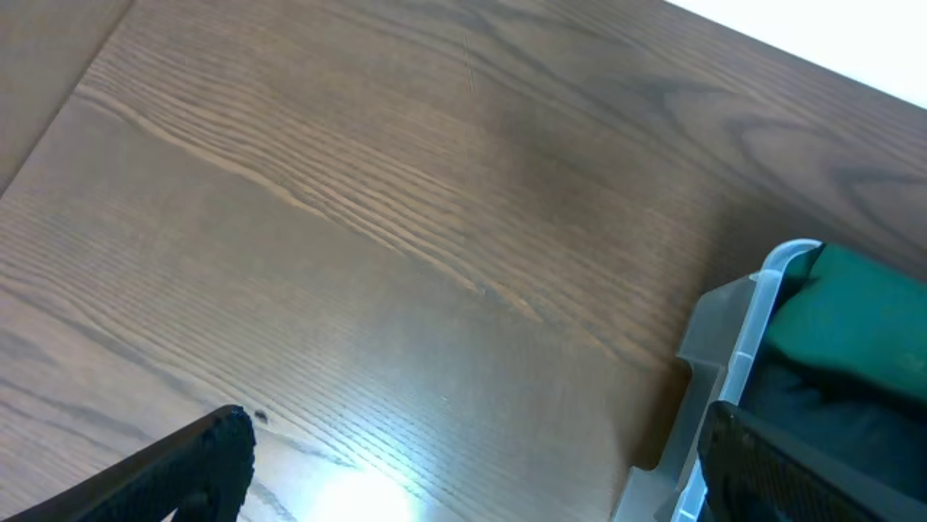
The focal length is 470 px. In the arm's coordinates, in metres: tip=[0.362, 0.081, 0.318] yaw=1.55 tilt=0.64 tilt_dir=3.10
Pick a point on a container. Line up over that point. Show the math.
Container: pixel (739, 312)
Where the gripper would land: (458, 368)
Offset right in the picture ≈ 0.189 m
Offset up in the picture ≈ 0.044 m
Picture right, in the arm's axes = (cos(yaw), sin(yaw)) = (cos(1.55), sin(1.55)) = (0.021, 1.000)
Picture up, in the arm's axes = (-sin(yaw), cos(yaw)) = (-1.000, 0.021)
Move = offset right × picture right + offset up × picture up = 0.189 × (0.021, 1.000) + 0.044 × (-1.000, 0.021) = (-0.040, 0.190) m
Target = tip + move = (0.362, 0.081) + (-0.040, 0.190) = (0.322, 0.271) m
Distance to move = √((-0.040)² + 0.190²) = 0.194 m
Lined up to begin with (within 0.02 m)? 0.194 ≥ 0.02, so no
